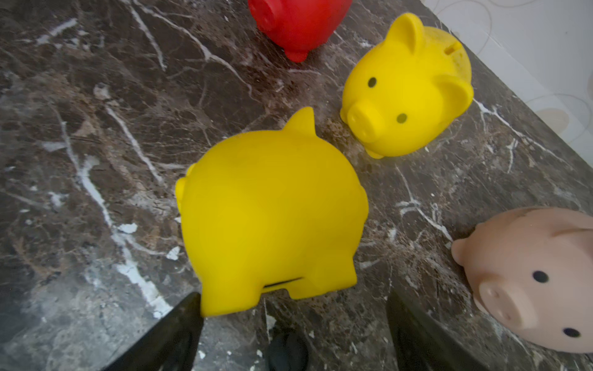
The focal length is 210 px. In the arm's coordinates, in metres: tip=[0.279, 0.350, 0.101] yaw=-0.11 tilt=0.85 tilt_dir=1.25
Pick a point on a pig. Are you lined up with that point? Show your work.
Pig: pixel (408, 90)
Going straight down, the gripper lands at: (288, 298)
Gap right in the image ≈ 0.086 m
Gap up in the image ≈ 0.133 m
Image right, in the arm's axes = (cos(yaw), sin(yaw)) = (cos(-0.11), sin(-0.11)) = (0.994, -0.110)
Image up, in the arm's axes = (-sin(yaw), cos(yaw)) = (0.110, 0.994)
Move = gap right · image right + gap up · image up = 0.086 · (0.994, -0.110) + 0.133 · (0.110, 0.994) = (0.100, 0.123) m
Target = tip + move = (0.279, 0.350) + (0.100, 0.123) = (0.379, 0.473) m
Length of the move = √(0.100² + 0.123²) = 0.159 m
Lined up (within 0.02 m)? 0.159 ≥ 0.02, so no
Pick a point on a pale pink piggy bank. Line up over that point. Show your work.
Pale pink piggy bank: pixel (526, 255)
Going straight down, the gripper lands at: (288, 298)
Gap right in the image ≈ 0.187 m
Gap up in the image ≈ 0.025 m
Image right, in the arm's axes = (cos(yaw), sin(yaw)) = (cos(-0.11), sin(-0.11)) = (0.994, -0.110)
Image up, in the arm's axes = (-sin(yaw), cos(yaw)) = (0.110, 0.994)
Move = gap right · image right + gap up · image up = 0.187 · (0.994, -0.110) + 0.025 · (0.110, 0.994) = (0.189, 0.004) m
Target = tip + move = (0.279, 0.350) + (0.189, 0.004) = (0.468, 0.354) m
Length of the move = √(0.189² + 0.004²) = 0.189 m
Lined up before the move (within 0.02 m)? 0.189 ≥ 0.02, so no
